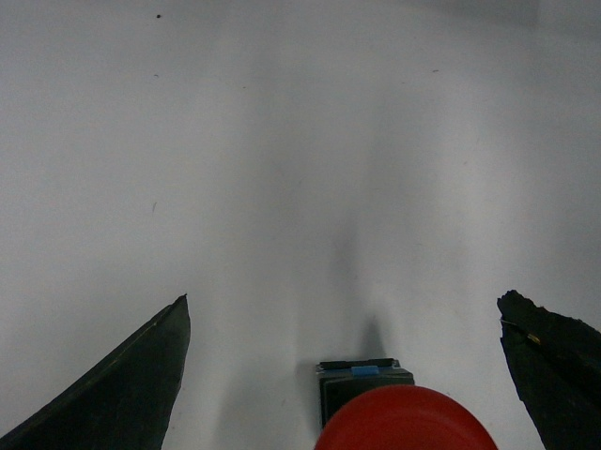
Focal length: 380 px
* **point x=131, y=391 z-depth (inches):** 3.0
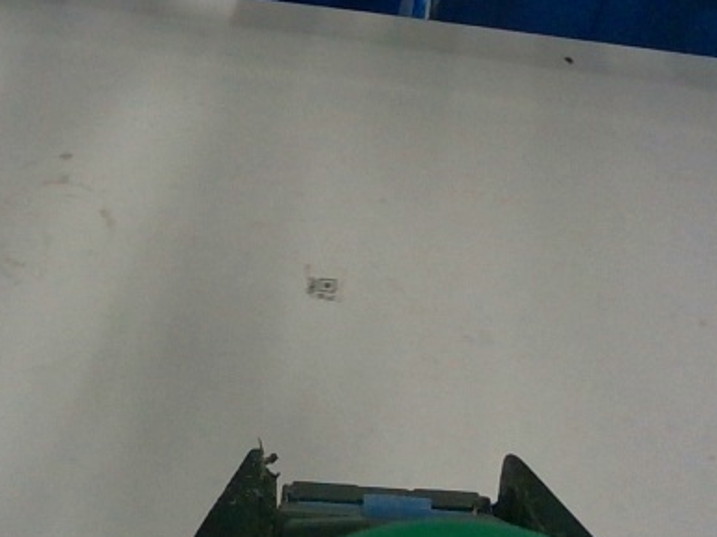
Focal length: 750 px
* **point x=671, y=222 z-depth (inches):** 15.6
